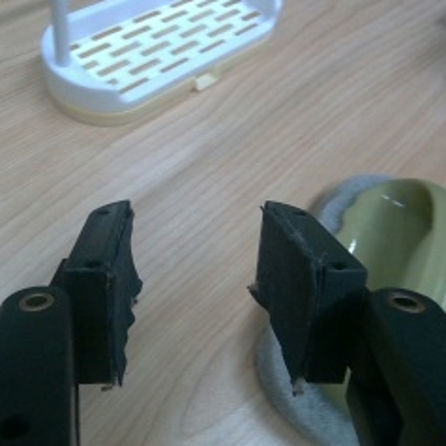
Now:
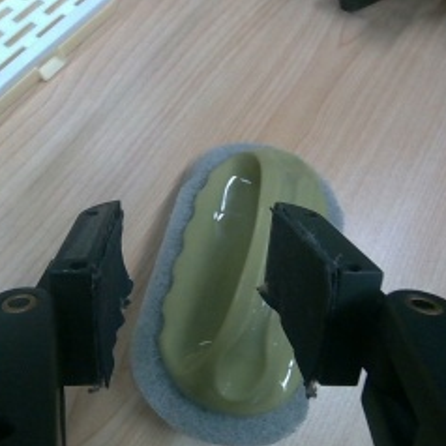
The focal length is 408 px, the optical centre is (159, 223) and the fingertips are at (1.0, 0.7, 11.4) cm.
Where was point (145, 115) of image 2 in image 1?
[285, 138]
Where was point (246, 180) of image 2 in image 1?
[399, 203]
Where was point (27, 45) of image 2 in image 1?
[190, 57]
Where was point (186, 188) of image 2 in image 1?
[332, 204]
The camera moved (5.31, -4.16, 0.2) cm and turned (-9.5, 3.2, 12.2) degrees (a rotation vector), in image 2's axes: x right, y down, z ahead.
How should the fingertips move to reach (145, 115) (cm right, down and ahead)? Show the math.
Same point in image 1: (285, 138)
Lens distortion: small
With the camera's turn undone = (285, 138) rotated by (9.5, -3.2, -12.2) degrees = (238, 43)
Parallax in x = 238 − 145 = 93 px
Pixels from centre = 238 − 159 = 79 px
Depth = (focal length × move right − pixels from centre × move ahead) / parallax = (408 × 5.31 − 79 × 0.2) / 93 = (2166.48 − 15.8) / 93 = 2150.68 / 93 = 23.1 cm
Right of the camera = (x − centre x) × depth / focal length = (145 − 159) × 23.1 / 408 = -0.8 cm
Down from the camera = (y − centre y) × depth / focal length = (115 − 223) × 23.1 / 408 = -6.1 cm
Offset = (right, down, depth) − fingertips = (-0.8, -6.1, 23.1) − (1.0, 0.7, 11.4) = (-1.8, -6.8, 11.7) cm
Between the fingers? no
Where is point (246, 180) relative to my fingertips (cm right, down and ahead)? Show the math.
Same point in image 1: (399, 203)
Lens distortion: small
With the camera's turn undone = (399, 203) rotated by (9.5, -3.2, -12.2) degrees = (360, 88)
Parallax in x = 360 − 246 = 114 px
Pixels from centre = 360 − 159 = 201 px
Depth = (focal length × move right − pixels from centre × move ahead) / parallax = (408 × 5.31 − 201 × 0.2) / 114 = (2166.48 − 40.2) / 114 = 2126.28 / 114 = 18.7 cm
Right of the camera = (x − centre x) × depth / focal length = (246 − 159) × 18.7 / 408 = 4.0 cm
Down from the camera = (y − centre y) × depth / focal length = (180 − 223) × 18.7 / 408 = -2.0 cm
Offset = (right, down, depth) − fingertips = (4.0, -2.0, 18.7) − (1.0, 0.7, 11.4) = (3.0, -2.7, 7.3) cm
Between the fingers? no
